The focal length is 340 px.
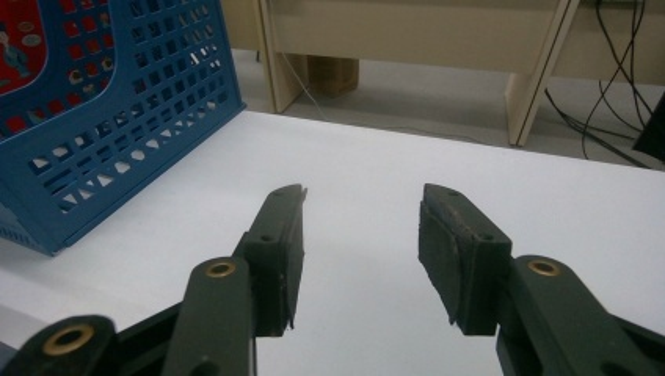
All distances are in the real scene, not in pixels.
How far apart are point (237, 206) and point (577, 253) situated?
266 millimetres

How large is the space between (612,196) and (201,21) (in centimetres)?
41.4

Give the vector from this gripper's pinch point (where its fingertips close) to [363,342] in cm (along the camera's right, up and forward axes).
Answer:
(0.9, -8.3, 8.7)

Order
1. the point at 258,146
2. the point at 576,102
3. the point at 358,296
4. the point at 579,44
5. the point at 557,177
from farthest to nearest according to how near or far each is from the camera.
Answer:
the point at 576,102, the point at 579,44, the point at 258,146, the point at 557,177, the point at 358,296

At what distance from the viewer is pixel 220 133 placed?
39.1 centimetres

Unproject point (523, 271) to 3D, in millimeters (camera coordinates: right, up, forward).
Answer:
(37, -16, 66)

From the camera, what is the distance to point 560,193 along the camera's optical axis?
29.5 cm

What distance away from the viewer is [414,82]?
2106 mm

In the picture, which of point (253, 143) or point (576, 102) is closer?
point (253, 143)

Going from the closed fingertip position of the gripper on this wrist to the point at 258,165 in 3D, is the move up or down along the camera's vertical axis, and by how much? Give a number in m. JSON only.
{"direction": "up", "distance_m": 0.030}

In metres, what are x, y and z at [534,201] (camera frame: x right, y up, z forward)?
(0.171, -0.011, 0.287)

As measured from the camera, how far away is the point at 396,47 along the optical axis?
1.439 meters

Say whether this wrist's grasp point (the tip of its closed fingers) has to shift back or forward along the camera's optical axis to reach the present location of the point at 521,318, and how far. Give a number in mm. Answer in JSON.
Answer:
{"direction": "back", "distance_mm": 51}

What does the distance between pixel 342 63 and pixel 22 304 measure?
1829 millimetres

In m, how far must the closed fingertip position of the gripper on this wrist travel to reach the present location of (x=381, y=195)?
0.190

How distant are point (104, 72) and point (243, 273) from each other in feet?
1.222

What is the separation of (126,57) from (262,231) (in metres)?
0.277

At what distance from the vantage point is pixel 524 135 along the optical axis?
1.503 metres

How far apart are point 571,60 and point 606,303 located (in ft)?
4.582

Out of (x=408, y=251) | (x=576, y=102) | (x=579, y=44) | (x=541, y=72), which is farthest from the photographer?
(x=576, y=102)

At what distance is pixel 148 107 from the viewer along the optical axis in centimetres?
30.5

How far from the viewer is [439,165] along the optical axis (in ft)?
1.084

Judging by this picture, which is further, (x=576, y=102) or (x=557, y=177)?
(x=576, y=102)

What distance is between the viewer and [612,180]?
0.305 m

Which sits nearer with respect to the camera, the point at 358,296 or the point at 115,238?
the point at 358,296

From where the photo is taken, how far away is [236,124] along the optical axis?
407 mm

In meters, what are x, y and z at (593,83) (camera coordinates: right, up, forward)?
(1.504, 0.606, 1.945)
